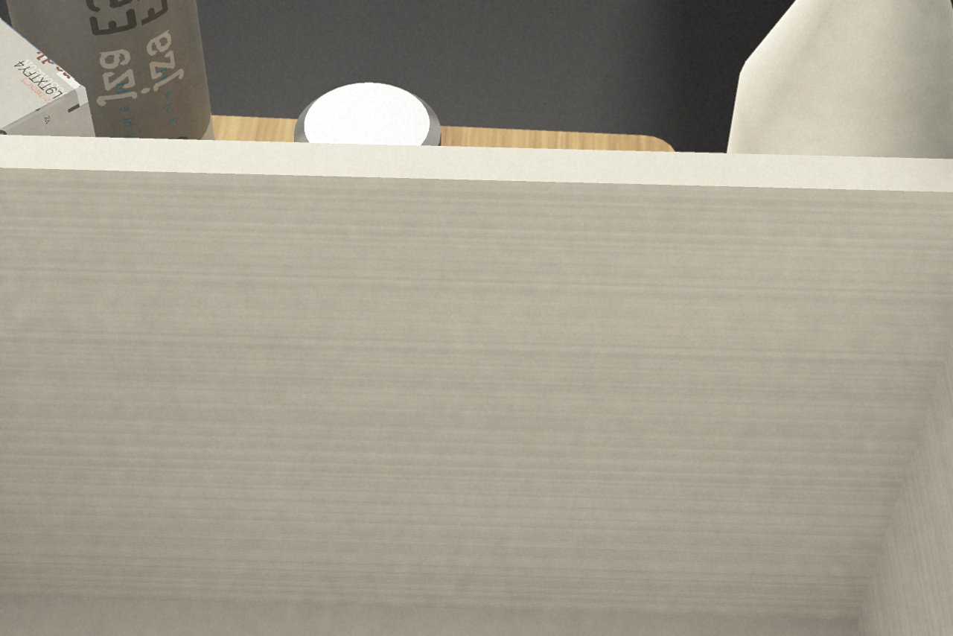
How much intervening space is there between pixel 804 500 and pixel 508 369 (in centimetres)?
12.0

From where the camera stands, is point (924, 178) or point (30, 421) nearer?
point (924, 178)

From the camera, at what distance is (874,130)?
1.654ft

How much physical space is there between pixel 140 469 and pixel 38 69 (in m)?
0.137

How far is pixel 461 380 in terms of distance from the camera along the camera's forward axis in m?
0.522

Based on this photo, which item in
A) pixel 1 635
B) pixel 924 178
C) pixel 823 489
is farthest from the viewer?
pixel 1 635

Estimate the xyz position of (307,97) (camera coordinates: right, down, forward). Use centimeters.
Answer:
(-20.3, -26.5, 201.5)

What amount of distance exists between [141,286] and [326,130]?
12.9 cm

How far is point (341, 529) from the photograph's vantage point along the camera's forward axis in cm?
58.4

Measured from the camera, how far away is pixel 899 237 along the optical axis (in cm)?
47.1

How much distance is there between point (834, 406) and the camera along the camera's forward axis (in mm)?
527

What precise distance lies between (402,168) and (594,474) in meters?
0.146

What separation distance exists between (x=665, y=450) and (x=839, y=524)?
74 mm

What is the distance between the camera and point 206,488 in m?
0.568

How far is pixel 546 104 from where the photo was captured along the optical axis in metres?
2.012

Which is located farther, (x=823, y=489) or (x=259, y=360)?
(x=823, y=489)

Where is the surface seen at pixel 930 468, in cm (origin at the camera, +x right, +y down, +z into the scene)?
(14.1, 4.7, 52.2)

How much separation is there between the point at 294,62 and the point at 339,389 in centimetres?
157.8

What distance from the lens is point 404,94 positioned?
613mm

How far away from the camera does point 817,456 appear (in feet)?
1.794

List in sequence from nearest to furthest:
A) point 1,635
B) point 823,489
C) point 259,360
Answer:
point 259,360, point 823,489, point 1,635

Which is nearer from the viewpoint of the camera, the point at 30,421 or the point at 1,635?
the point at 30,421

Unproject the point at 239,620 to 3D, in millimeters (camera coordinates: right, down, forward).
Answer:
(-87, 111, 615)
